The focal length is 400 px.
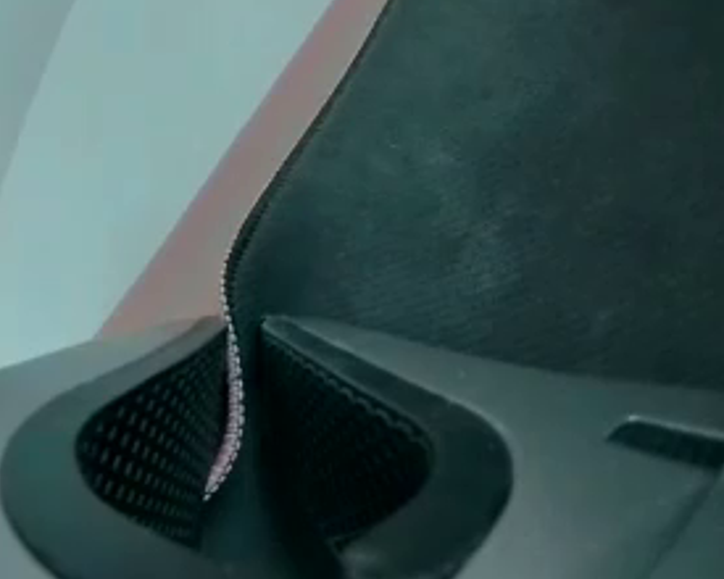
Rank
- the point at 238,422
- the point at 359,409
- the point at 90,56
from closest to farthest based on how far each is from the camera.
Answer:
the point at 359,409
the point at 238,422
the point at 90,56

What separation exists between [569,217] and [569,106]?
3.8 centimetres

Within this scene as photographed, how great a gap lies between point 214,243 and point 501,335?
10.8cm

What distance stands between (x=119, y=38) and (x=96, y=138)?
0.306 feet

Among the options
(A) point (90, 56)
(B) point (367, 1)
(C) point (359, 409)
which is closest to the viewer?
(C) point (359, 409)

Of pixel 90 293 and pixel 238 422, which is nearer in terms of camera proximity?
pixel 238 422

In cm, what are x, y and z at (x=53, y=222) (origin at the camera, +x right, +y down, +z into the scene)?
(-18.3, -2.8, 19.4)

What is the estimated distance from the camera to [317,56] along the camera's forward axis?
15.7 centimetres

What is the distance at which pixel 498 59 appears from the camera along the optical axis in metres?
0.128

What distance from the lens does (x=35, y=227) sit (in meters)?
0.198

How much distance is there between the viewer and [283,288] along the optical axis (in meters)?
0.126

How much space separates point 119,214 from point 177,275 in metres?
0.062

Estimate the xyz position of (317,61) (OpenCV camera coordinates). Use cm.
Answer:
(-1.5, -9.9, 15.7)

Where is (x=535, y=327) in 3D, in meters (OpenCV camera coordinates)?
(0.053, 0.013, 0.130)

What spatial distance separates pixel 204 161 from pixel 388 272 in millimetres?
105

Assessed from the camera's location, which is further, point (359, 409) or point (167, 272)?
point (167, 272)

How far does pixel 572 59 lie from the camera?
129mm

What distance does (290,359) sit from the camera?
0.333 ft

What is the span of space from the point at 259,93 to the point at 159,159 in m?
0.065

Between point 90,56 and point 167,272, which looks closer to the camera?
point 167,272

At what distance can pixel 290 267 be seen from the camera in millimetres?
127

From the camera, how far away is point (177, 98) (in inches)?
7.22

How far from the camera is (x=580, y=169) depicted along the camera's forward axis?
5.06 inches
